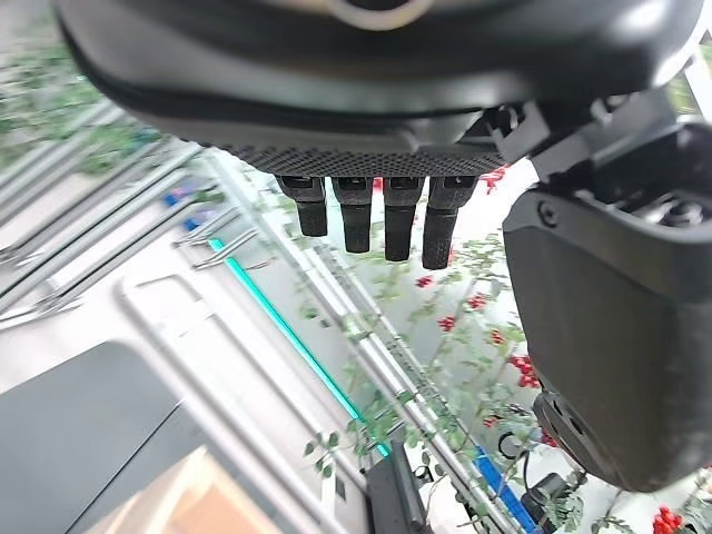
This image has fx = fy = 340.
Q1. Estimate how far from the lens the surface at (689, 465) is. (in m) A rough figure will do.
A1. 0.08

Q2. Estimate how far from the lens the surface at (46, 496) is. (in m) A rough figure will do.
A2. 0.32

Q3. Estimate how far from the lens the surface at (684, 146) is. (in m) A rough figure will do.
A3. 0.05

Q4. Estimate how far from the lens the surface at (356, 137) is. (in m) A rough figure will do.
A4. 0.06

